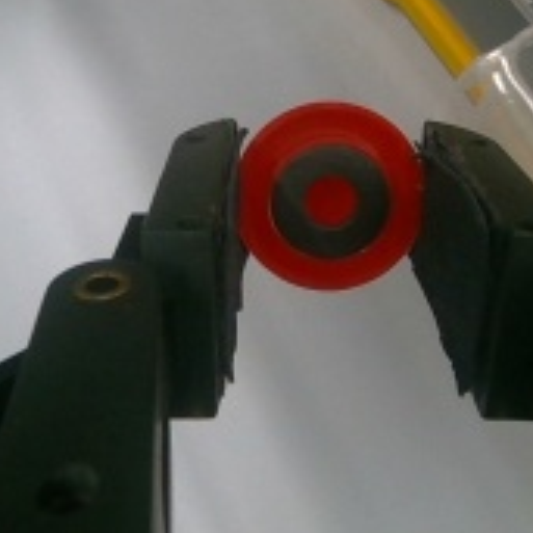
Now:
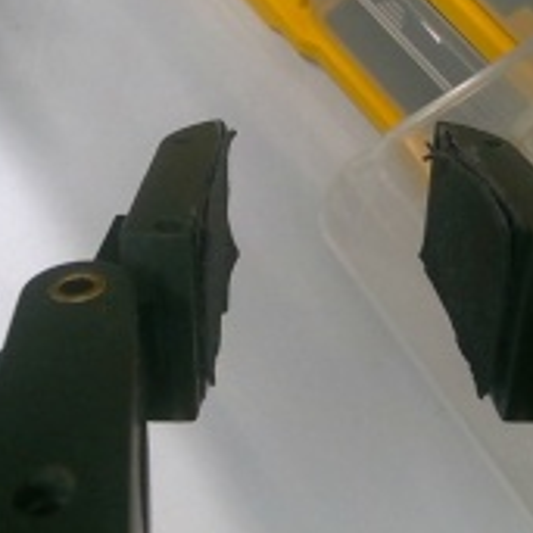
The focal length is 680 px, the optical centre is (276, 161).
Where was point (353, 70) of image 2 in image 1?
[438, 15]
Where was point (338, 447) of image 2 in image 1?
[391, 389]
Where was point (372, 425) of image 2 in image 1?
[427, 371]
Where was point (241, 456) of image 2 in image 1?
[295, 388]
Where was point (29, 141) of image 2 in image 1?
[106, 64]
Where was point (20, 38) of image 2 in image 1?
out of view
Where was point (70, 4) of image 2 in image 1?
out of view
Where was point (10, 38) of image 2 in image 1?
out of view
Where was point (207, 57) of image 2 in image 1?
out of view
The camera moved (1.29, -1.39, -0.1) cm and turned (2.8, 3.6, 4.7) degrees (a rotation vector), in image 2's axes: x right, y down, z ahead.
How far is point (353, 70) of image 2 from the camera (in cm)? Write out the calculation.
Same point in image 1: (438, 15)
Lens distortion: small
Corrected for the turn = (438, 15) rotated by (-2.8, -3.6, -4.7) degrees = (381, 40)
Shift in y = 40 - 70 = -30 px
Pixels from centre = 40 - 161 = -121 px
Depth = (focal length * move down - pixels from centre * move ahead) / shift = (680 * (-1.39) - (-121) * (-0.1)) / (-30) = (-945.2 - 12.1) / (-30) = -957.3 / (-30) = 31.9 cm
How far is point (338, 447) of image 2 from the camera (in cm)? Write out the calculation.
Same point in image 1: (391, 389)
Lens distortion: small
Corrected for the turn = (391, 389) rotated by (-2.8, -3.6, -4.7) degrees = (369, 416)
Shift in x = 369 - 338 = 31 px
Pixels from centre = 369 - 276 = 93 px
Depth = (focal length * move right - pixels from centre * move ahead) / shift = (680 * 1.29 - 93 * (-0.1)) / 31 = (877.2 - (-9.3)) / 31 = 886.5 / 31 = 28.6 cm
